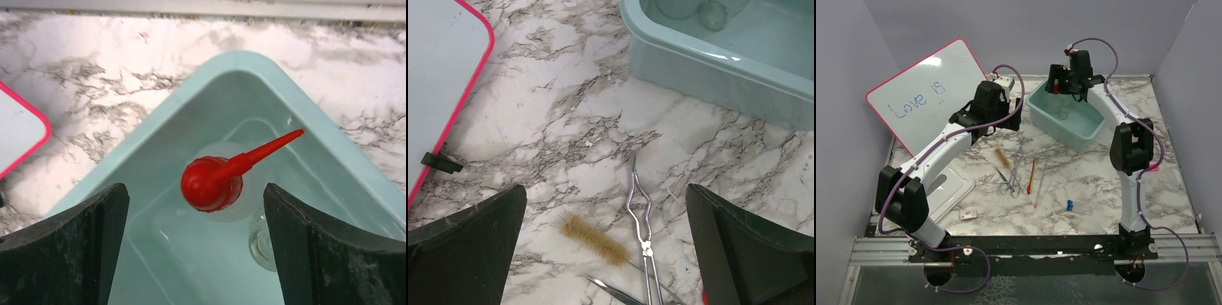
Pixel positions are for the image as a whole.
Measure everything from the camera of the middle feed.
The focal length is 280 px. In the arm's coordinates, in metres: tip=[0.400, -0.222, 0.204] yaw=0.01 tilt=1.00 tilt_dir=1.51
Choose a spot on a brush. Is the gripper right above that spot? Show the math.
Brush: pixel (595, 240)
Spot straight below the gripper: (596, 190)
Offset right in the image ≈ -0.001 m
Offset up in the image ≈ -0.056 m
Image right, in the arm's axes = (cos(yaw), sin(yaw)) = (cos(0.01), sin(0.01)) = (1.000, 0.010)
Image up, in the arm's axes = (-sin(yaw), cos(yaw)) = (-0.010, 1.000)
Move = offset right * image right + offset up * image up = -0.001 * (1.000, 0.010) + (-0.056) * (-0.010, 1.000) = (0.000, -0.056) m
Goal = tip + move = (0.400, -0.222) + (0.000, -0.056) = (0.400, -0.278) m
Length of the move = sqrt(0.000^2 + (-0.056)^2) = 0.056 m
Lined up (within 0.02 m)? 0.056 >= 0.02, so no
